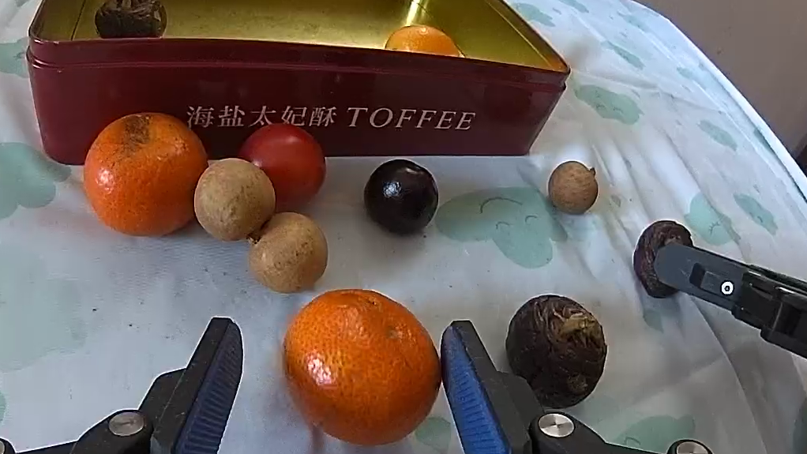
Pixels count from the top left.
### If this photo were converted to a disparity image with closer points shown lighter, which would be lighter, the dark round fruit at x=400, y=195 or the small orange at x=361, y=362?
(A) the small orange
(B) the dark round fruit
(A)

### Rejecting the object shown lower in the frame, which of the dark round fruit at x=400, y=195 or the small orange at x=361, y=362 would be chosen?
(A) the small orange
(B) the dark round fruit
(B)

